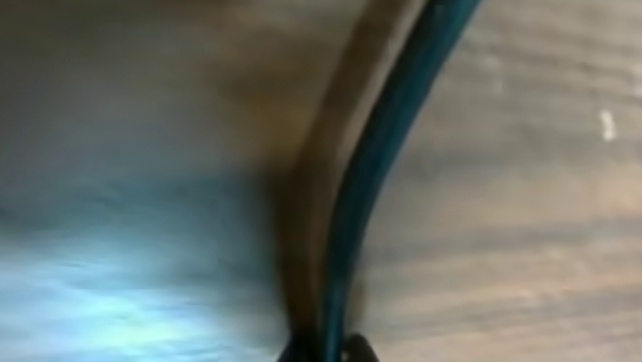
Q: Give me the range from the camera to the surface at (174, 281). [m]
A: 0.076 metres
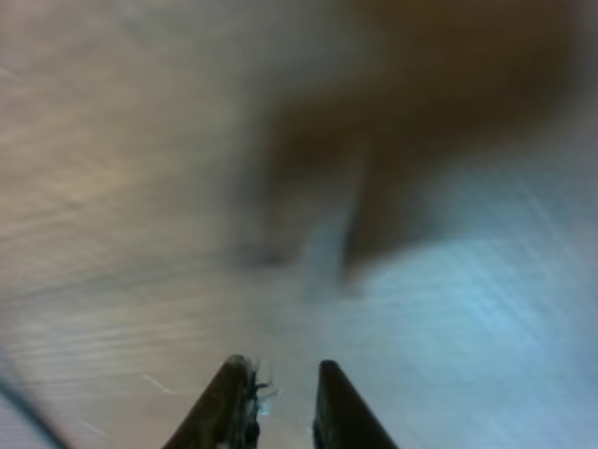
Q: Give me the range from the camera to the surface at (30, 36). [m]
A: 0.101 metres
